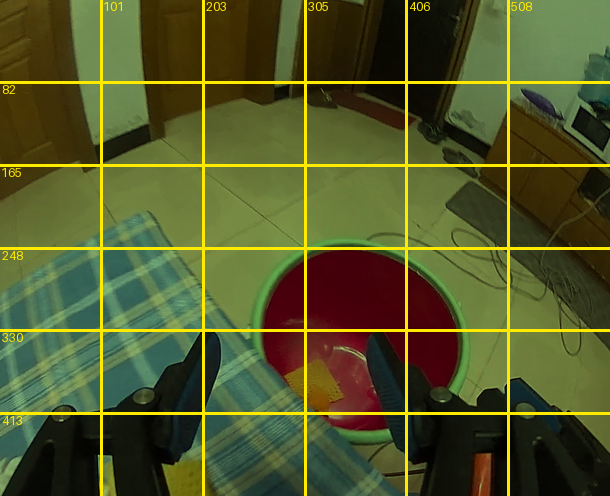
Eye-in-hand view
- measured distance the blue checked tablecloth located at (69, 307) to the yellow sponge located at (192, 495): 23.5cm
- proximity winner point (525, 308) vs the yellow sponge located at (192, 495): the yellow sponge located at (192, 495)
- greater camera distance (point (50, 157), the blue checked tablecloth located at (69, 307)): point (50, 157)
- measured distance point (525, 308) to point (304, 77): 219.8cm
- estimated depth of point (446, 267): 113.7cm
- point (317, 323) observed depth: 50.5cm
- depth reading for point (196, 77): 173.5cm
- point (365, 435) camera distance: 23.4cm
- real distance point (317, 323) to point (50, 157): 179.8cm
